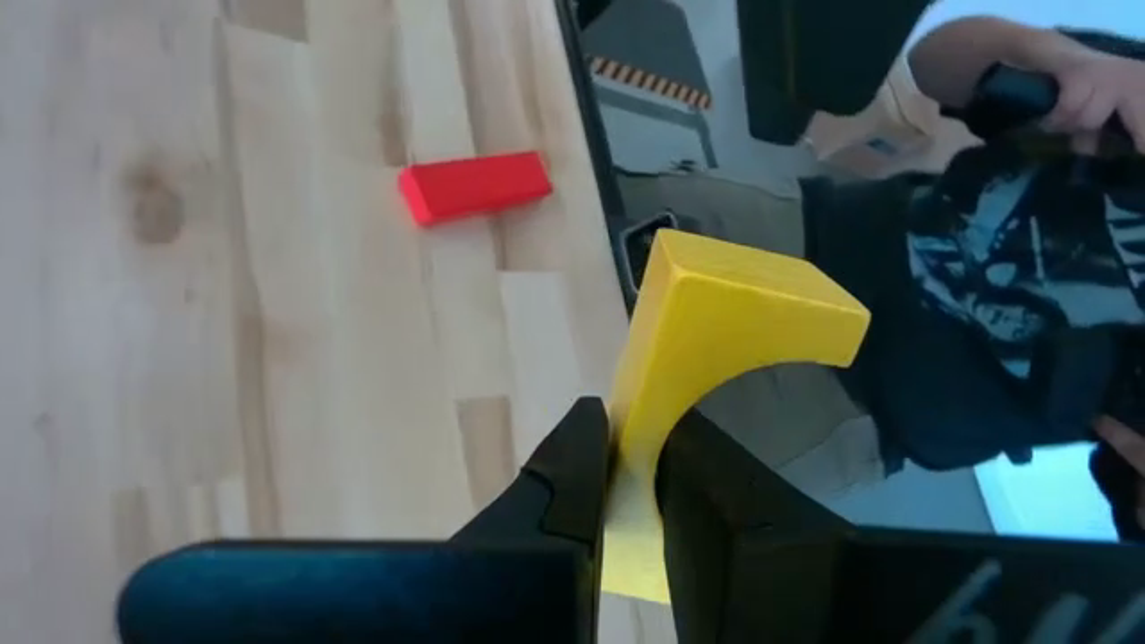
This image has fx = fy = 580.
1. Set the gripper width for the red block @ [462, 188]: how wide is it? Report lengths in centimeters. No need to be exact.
3
